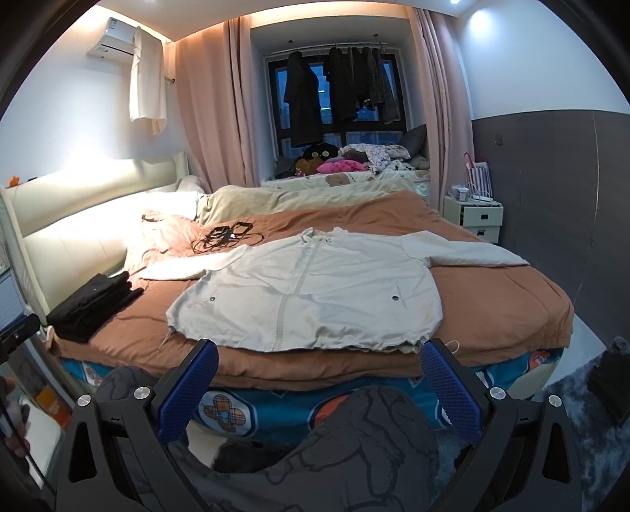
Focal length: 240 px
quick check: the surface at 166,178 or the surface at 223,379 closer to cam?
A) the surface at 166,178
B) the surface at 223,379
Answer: B) the surface at 223,379
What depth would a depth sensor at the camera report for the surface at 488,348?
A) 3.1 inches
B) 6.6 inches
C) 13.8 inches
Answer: C) 13.8 inches
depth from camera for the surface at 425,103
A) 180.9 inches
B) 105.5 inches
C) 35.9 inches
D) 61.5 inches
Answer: D) 61.5 inches
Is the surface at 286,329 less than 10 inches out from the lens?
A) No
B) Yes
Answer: A) No
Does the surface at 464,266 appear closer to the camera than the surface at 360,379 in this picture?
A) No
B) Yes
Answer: A) No
